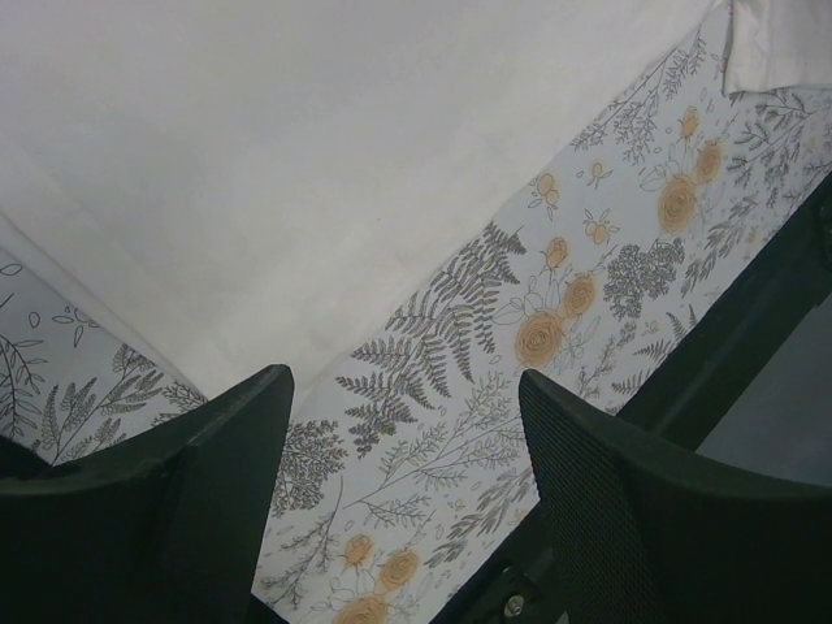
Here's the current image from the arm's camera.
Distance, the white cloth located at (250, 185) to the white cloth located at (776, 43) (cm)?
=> 39.5
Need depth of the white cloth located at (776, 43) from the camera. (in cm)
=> 36.8
